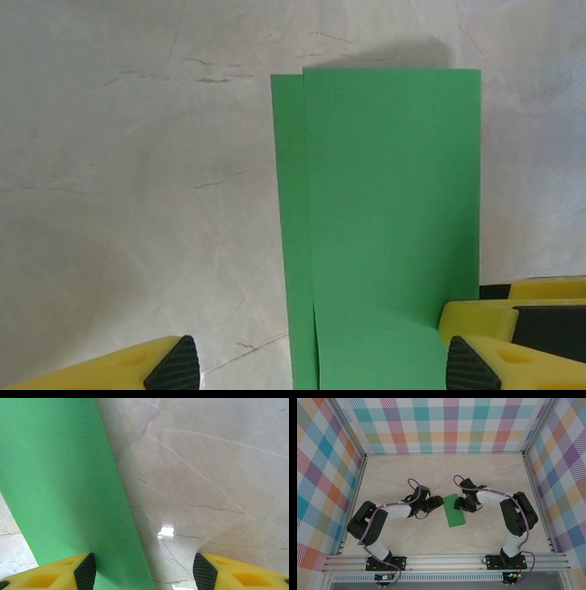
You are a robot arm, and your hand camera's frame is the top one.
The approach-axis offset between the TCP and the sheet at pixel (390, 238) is 2.9 inches.
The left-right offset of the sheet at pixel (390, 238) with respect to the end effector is 1.1 inches to the right.
